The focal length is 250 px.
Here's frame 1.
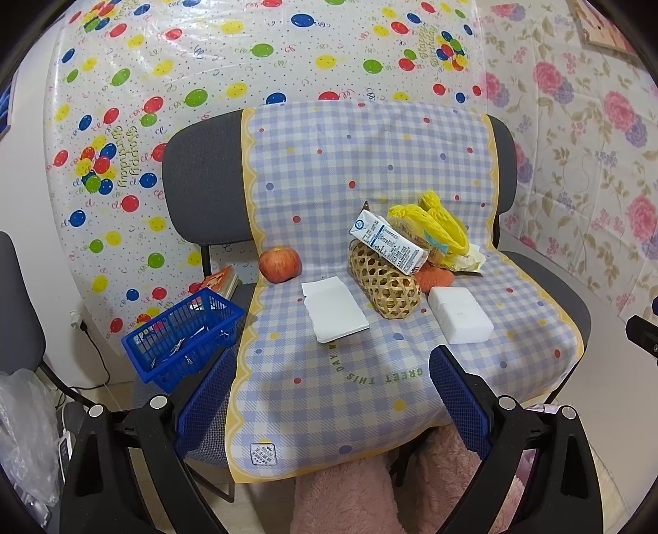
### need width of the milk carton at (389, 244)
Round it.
4 cm

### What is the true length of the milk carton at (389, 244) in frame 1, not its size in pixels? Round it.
11 cm

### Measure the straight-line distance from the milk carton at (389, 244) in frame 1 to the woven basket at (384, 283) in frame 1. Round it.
5 cm

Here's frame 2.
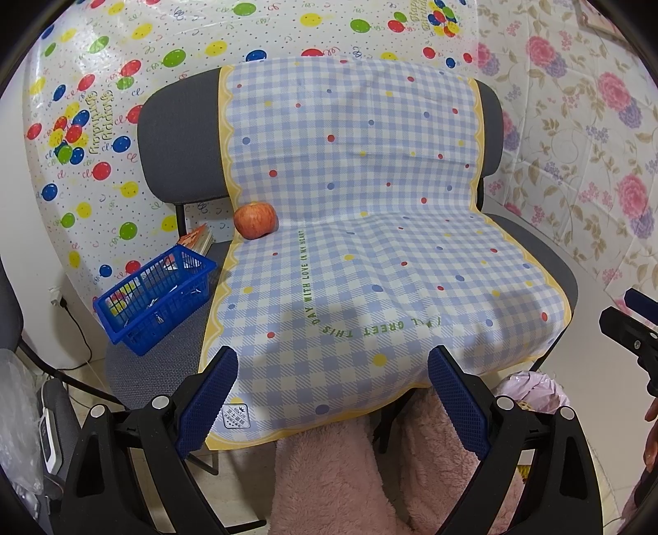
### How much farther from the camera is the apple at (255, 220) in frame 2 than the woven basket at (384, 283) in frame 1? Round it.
9 cm

